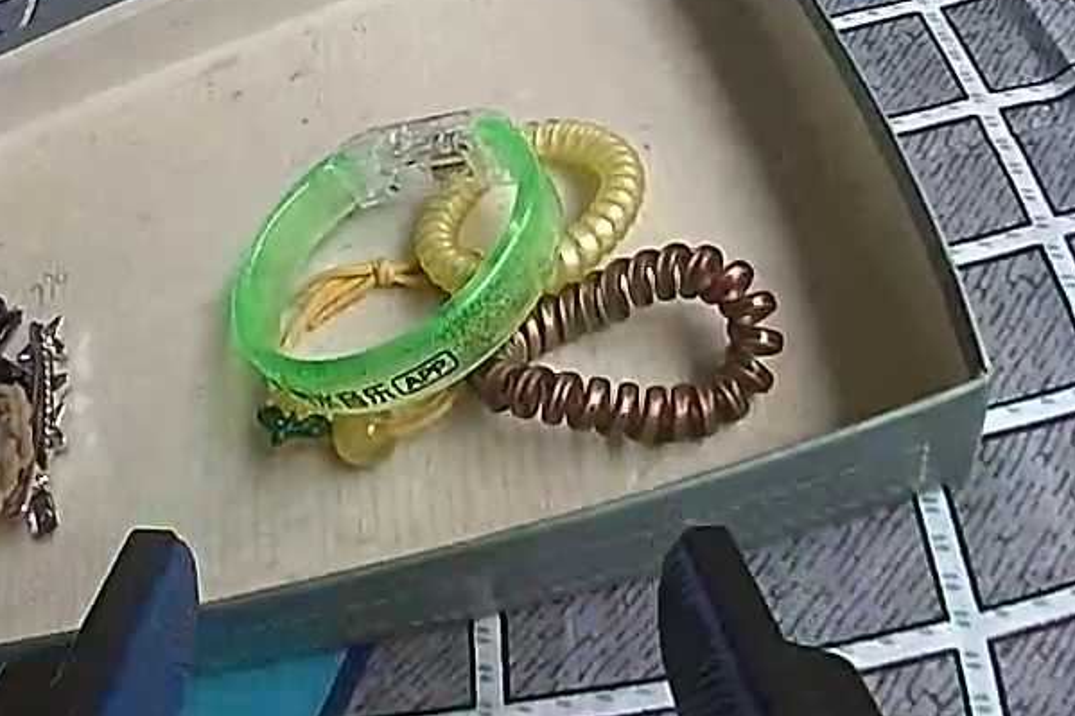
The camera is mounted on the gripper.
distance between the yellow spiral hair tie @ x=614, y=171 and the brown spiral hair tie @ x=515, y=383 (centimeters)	5.8
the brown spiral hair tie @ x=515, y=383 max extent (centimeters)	5.7
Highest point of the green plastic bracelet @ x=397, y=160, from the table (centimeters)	3.1
